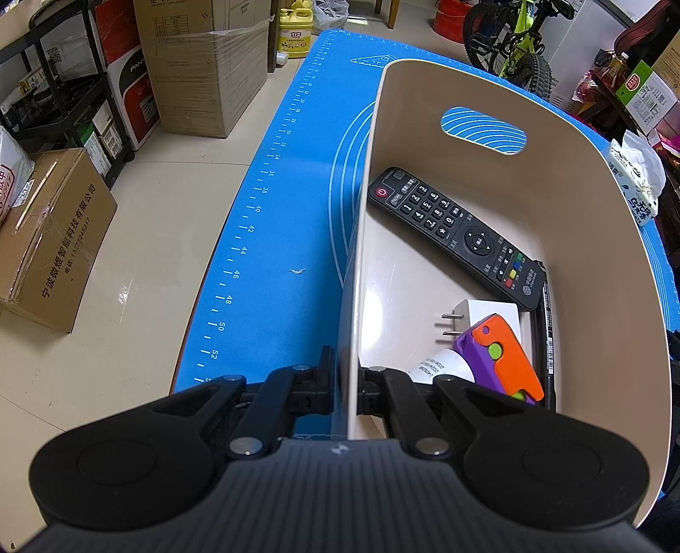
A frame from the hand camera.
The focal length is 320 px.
Point to a beige tiled floor.
(162, 238)
By what amount is the point at (559, 86) deeper than the point at (537, 192)?
Taking the point at (537, 192) as the reference, the point at (559, 86) is farther away by 770 mm.
The point at (505, 78) is how far from the camera?
In this image, the depth of the point at (505, 78) is roughly 694 mm.
